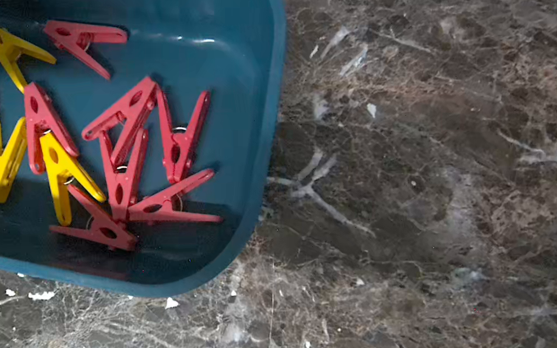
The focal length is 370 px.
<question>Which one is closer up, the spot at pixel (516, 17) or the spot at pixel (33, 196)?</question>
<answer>The spot at pixel (33, 196)</answer>
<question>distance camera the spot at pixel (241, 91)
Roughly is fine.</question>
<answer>24 cm</answer>
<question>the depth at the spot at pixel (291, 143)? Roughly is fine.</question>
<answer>24 cm</answer>
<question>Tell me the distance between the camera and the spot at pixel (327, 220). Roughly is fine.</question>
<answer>23 cm</answer>
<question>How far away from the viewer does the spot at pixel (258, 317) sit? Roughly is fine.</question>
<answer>21 cm</answer>
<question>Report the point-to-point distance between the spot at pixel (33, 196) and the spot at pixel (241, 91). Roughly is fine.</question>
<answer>15 cm</answer>
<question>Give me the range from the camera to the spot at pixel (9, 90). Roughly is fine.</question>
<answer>23 cm</answer>
